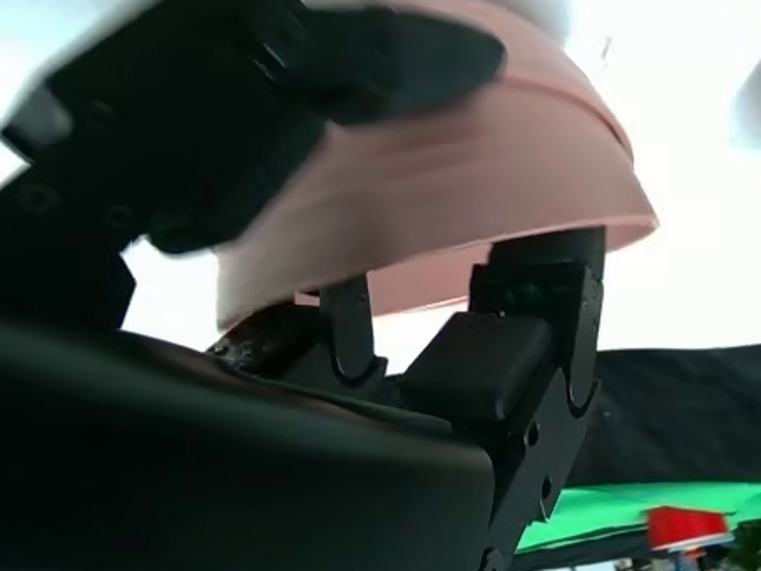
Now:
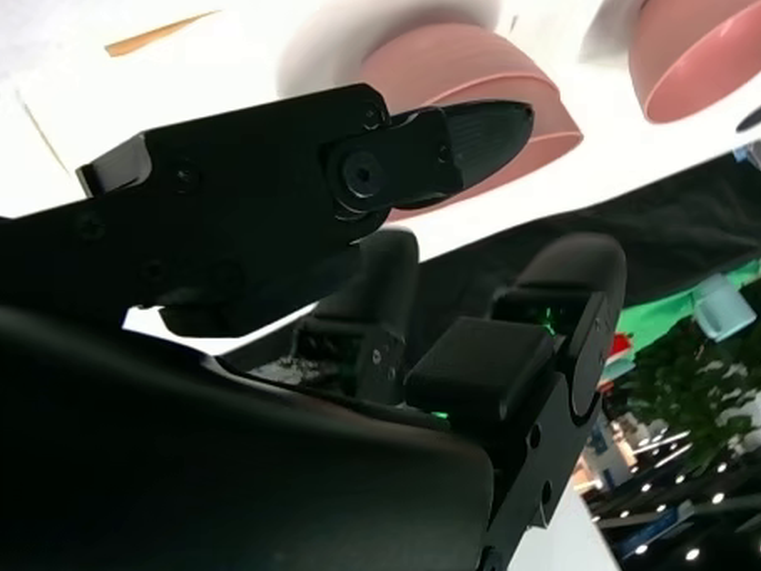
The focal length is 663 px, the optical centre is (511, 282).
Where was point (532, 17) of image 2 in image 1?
[633, 51]
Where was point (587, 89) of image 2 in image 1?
[719, 190]
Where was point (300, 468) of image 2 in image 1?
on the gripper
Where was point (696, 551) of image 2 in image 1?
out of view
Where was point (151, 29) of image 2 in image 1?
out of view
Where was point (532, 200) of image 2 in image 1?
[628, 323]
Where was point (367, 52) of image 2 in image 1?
hidden
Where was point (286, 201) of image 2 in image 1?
on the gripper
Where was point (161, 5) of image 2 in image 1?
out of view
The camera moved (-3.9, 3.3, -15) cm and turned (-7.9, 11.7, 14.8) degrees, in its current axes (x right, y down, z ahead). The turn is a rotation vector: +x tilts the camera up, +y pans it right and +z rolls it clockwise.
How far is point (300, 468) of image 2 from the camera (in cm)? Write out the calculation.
Match in image 1: it moves with the camera, so can't triangulate
Depth by eye ≈ 6.6 cm
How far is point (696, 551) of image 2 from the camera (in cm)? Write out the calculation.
Match in image 1: out of view, so can't triangulate
Depth by eye ≈ 565.2 cm
